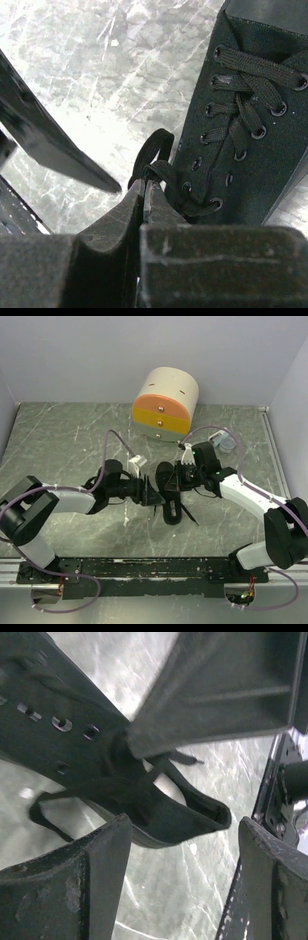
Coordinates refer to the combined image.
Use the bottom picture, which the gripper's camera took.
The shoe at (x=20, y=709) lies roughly 10.4 centimetres from the fingertips.
